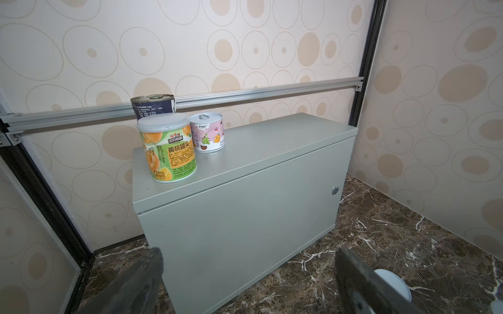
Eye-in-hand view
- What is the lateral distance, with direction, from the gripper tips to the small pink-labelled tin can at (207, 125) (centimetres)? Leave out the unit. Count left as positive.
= +8.0
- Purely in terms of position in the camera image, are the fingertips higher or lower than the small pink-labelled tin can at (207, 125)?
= Lower
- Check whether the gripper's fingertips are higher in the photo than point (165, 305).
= Yes
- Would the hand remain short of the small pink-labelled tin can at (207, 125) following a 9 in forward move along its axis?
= Yes
